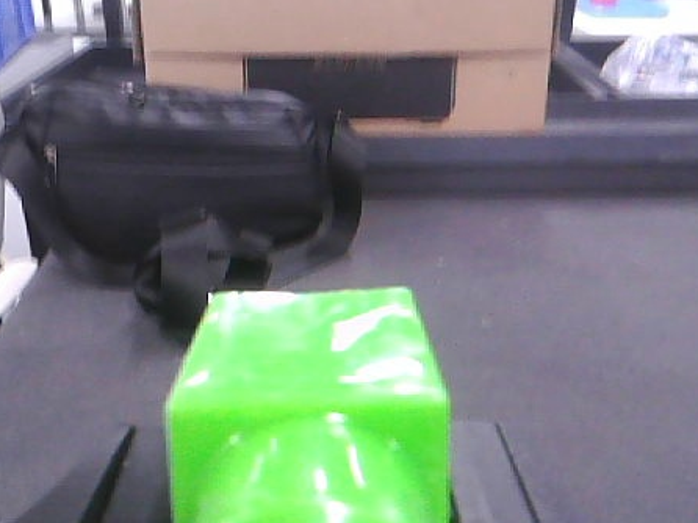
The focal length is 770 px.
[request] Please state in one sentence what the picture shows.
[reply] The picture shows a bright green block in the foreground, with a black bag and a cardboard box behind it on a dark surface.
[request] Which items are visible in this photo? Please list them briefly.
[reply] Green block, black bag, cardboard box, dark surface, clear plastic item
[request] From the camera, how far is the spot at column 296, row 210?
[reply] 77.8cm.
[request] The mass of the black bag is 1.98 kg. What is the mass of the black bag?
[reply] The mass of the black bag is 1.98 kg.
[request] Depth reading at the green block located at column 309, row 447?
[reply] 8.5cm.
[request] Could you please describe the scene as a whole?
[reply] A glossy, bright green block occupies the foreground, with dark gripper parts visible on either side of it. Behind it, a black bag with a strap rests on a dark grey surface. A brown cardboard box and a crumpled clear plastic item appear in the background.
